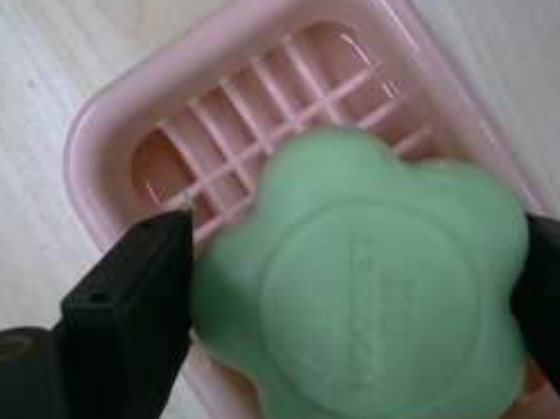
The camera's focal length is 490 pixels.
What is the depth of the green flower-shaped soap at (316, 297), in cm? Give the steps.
True size ≈ 4.8 cm
Edge pixels: (193, 296), (509, 301)
Apparent size = √((509 - 193)² + (301 - 296)²) = 316 px
Distance = focal length · true size / apparent size = 490 · 4.8 / 316 = 7.4 cm
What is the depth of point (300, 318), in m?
0.085
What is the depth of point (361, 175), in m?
0.072
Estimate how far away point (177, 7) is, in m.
0.137
